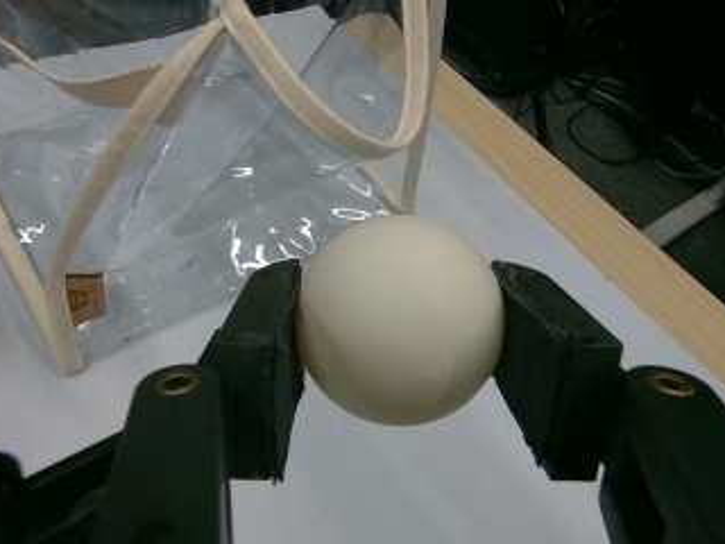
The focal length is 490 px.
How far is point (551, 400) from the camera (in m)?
0.072
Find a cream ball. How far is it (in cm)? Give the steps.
Position in the image: (399, 318)
Opposite edges: (297, 320), (504, 320)
Apparent size = 504 - 297 = 207 px
Actual size: about 3.6 cm
Distance from the camera = focal length * actual size / apparent size = 490 * 3.6 / 207 = 8.5 cm
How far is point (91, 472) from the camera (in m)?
0.063
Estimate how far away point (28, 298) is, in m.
0.281
